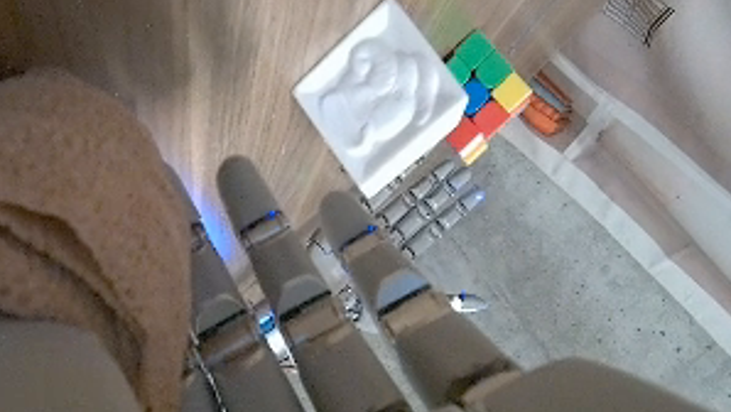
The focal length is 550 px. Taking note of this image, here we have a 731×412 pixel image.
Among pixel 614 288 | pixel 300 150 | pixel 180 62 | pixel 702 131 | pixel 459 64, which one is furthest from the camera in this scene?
pixel 614 288

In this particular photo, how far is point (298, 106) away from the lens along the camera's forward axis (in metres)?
0.280

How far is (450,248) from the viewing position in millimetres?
1025

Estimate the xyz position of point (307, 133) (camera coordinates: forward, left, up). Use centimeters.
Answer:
(32.5, 3.5, 3.7)

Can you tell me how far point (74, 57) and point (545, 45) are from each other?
27.53 inches

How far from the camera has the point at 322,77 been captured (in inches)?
10.02

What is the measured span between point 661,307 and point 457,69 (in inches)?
31.85

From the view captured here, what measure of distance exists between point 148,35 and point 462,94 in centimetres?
14.2

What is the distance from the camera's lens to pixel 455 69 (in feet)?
1.374

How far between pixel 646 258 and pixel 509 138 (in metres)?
0.277

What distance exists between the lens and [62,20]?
11.7 cm

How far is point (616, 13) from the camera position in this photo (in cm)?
84.7

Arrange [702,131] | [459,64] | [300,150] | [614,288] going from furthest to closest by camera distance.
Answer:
[614,288] > [702,131] > [459,64] > [300,150]

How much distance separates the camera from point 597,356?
104.0cm

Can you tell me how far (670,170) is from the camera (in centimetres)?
90.9

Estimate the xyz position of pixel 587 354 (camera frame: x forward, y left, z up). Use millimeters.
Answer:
(1038, -356, -239)

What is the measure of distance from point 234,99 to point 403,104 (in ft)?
0.237

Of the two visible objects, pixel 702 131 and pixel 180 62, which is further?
pixel 702 131

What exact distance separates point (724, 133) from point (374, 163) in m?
0.716

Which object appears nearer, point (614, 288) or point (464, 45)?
point (464, 45)

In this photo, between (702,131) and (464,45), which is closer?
(464,45)

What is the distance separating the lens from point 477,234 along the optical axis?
3.435 ft

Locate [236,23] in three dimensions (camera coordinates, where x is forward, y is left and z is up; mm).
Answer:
(177, 41, 52)
